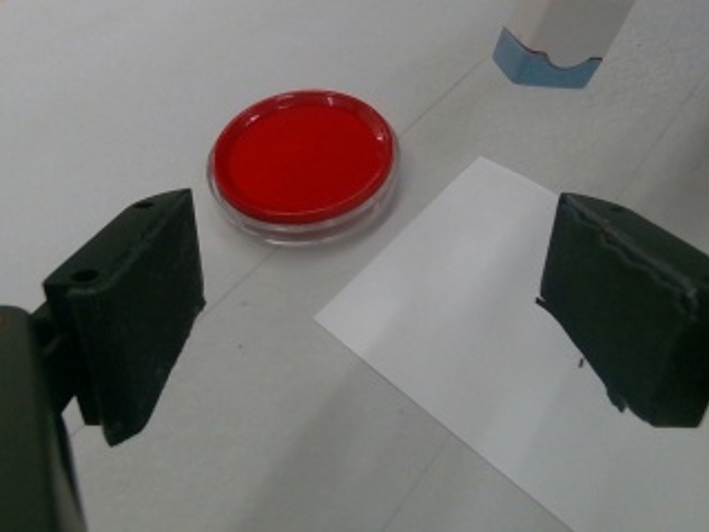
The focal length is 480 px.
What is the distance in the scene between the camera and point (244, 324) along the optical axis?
0.561 ft

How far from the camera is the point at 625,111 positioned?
8.79 inches

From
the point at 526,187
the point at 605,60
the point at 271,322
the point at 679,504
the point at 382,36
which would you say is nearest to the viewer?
the point at 679,504

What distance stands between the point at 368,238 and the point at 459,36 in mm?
146

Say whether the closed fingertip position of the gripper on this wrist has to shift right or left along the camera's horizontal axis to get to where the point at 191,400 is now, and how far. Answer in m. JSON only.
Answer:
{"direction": "left", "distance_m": 0.055}

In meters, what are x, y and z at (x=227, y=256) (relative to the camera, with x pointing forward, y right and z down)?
(0.189, -0.050, -0.004)

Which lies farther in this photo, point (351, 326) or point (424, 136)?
point (424, 136)

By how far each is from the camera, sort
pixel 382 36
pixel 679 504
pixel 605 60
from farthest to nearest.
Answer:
pixel 382 36, pixel 605 60, pixel 679 504

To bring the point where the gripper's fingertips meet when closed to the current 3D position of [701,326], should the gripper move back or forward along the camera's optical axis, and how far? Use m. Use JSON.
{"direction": "back", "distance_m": 0.051}

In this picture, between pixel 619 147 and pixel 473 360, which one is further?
pixel 619 147

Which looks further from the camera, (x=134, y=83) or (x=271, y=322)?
(x=134, y=83)

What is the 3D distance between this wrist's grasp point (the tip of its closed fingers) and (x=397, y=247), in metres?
0.08

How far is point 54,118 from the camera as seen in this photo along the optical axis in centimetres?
24.2

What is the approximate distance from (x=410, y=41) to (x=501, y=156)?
98 mm

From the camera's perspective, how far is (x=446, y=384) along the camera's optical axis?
15.5 cm

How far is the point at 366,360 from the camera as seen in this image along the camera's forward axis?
0.16 m

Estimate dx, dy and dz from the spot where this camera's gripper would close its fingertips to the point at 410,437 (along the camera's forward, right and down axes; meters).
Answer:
(0.039, 0.015, 0.057)

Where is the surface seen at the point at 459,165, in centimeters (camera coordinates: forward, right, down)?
(21.0, 4.5, -4.4)

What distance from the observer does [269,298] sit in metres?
0.18

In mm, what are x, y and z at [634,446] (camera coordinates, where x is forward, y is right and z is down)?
(143, 82, 53)

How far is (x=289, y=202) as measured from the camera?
0.610 feet

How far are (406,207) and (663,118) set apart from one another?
128 millimetres

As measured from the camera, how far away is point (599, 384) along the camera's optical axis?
15.3cm

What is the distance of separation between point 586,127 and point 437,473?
0.545 feet

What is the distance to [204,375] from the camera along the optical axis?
161 millimetres

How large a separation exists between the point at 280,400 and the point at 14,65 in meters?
0.26

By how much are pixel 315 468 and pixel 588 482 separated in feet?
0.26
